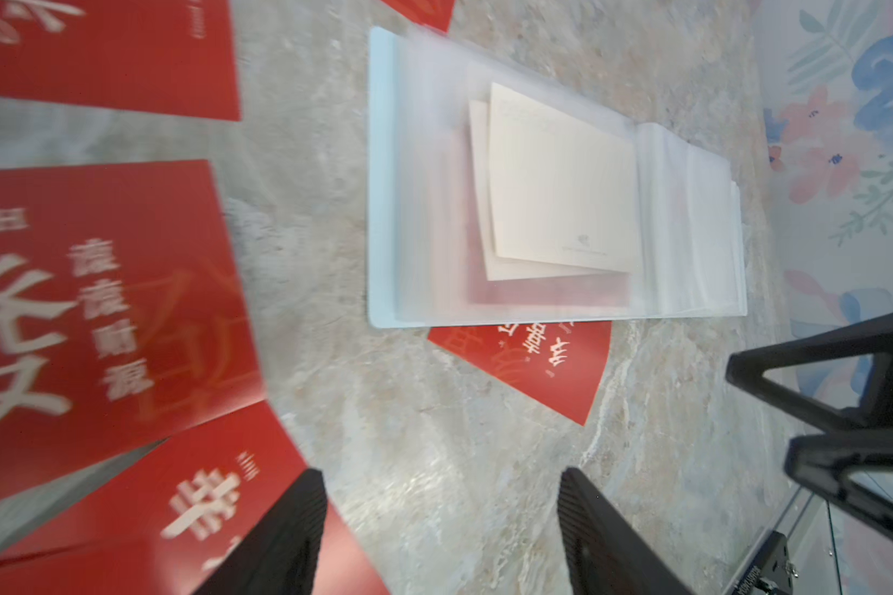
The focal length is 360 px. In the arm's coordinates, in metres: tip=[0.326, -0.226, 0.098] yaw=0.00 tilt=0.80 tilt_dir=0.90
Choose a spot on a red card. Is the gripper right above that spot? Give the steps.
Red card: pixel (72, 23)
Spot straight below the gripper: (342, 414)
Error right in the image ≈ -0.099 m
Error up in the image ≈ 0.132 m
Image right, in the arm's axes = (cos(yaw), sin(yaw)) = (cos(0.00), sin(0.00)) = (1.000, 0.000)
Image up, in the arm's axes = (-sin(yaw), cos(yaw)) = (0.000, 1.000)
Move = error right × image right + error up × image up = -0.099 × (1.000, 0.000) + 0.132 × (0.000, 1.000) = (-0.099, 0.132) m
Goal = tip + move = (0.326, -0.226) + (-0.099, 0.132) = (0.227, -0.094) m
Distance to move = √((-0.099)² + 0.132²) = 0.165 m
Lined up (within 0.02 m)? 0.165 ≥ 0.02, so no
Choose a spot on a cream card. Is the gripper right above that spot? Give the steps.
Cream card: pixel (565, 200)
Spot straight below the gripper: (342, 414)
Error right in the image ≈ 0.128 m
Error up in the image ≈ 0.110 m
Image right, in the arm's axes = (cos(yaw), sin(yaw)) = (cos(0.00), sin(0.00)) = (1.000, 0.000)
Image up, in the arm's axes = (-sin(yaw), cos(yaw)) = (0.000, 1.000)
Move = error right × image right + error up × image up = 0.128 × (1.000, 0.000) + 0.110 × (0.000, 1.000) = (0.128, 0.110) m
Goal = tip + move = (0.326, -0.226) + (0.128, 0.110) = (0.454, -0.116) m
Distance to move = √(0.128² + 0.110²) = 0.169 m
Lined up (within 0.02 m)? 0.169 ≥ 0.02, so no
